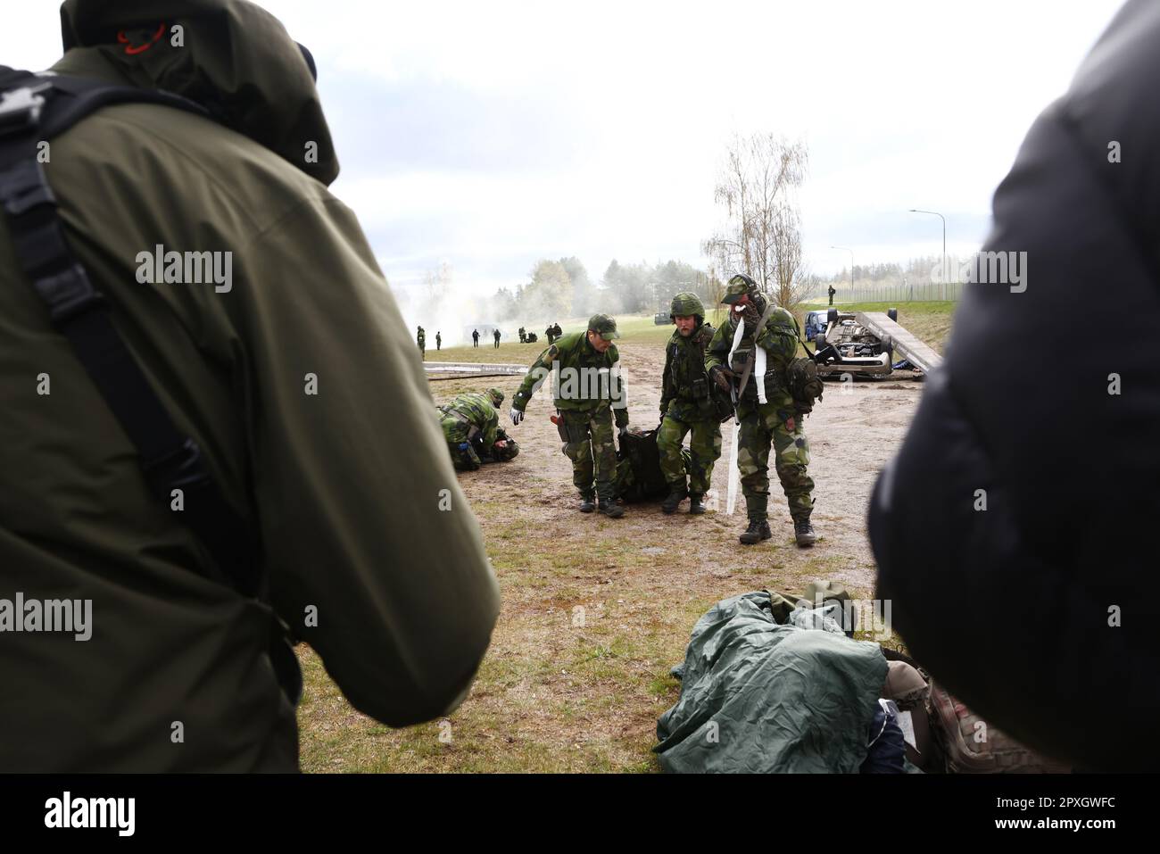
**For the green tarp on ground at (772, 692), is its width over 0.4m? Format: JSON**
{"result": true}

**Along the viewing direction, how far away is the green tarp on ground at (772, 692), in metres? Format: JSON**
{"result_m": 4.037}

